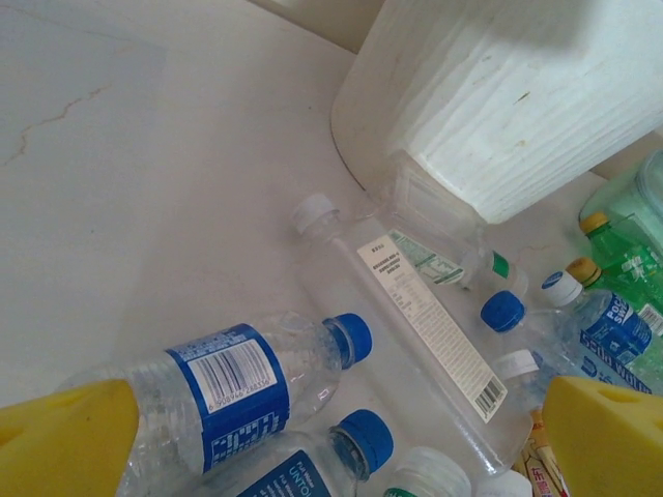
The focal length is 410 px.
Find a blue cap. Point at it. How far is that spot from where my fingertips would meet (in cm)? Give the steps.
Where the fingertips would meet: pixel (338, 399), depth ≈ 9.4 cm
Blue cap: pixel (502, 311), depth ≈ 32.4 cm
Ahead = object depth - fingertip depth = 32.4 - 9.4 = 23.0 cm
Right of the fingertips ≈ 13.5 cm
Down from the fingertips ≈ 1.6 cm
Total distance = √(ahead² + right² + down²) = √(23.0² + 13.5² + 1.6²) = 26.7 cm
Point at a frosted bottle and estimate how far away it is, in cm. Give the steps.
Pixel: (440, 388)
Edges: (298, 207), (501, 471)
Span in pixels = √((501 - 298)² + (471 - 207)²) = 333 px
Physical span ≈ 20.5 cm
Distance from the camera = focal length × physical span / span in pixels = 410 × 20.5 / 333 = 25.2 cm
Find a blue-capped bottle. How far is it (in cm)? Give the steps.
Pixel: (212, 393)
Edges: (209, 336), (244, 449)
Span in pixels = √((244 - 209)² + (449 - 336)²) = 118 px
Physical span ≈ 5.2 cm
Distance from the camera = focal length × physical span / span in pixels = 410 × 5.2 / 118 = 18.1 cm
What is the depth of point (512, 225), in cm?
47.3
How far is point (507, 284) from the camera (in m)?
0.343
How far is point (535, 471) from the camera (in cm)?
26.2
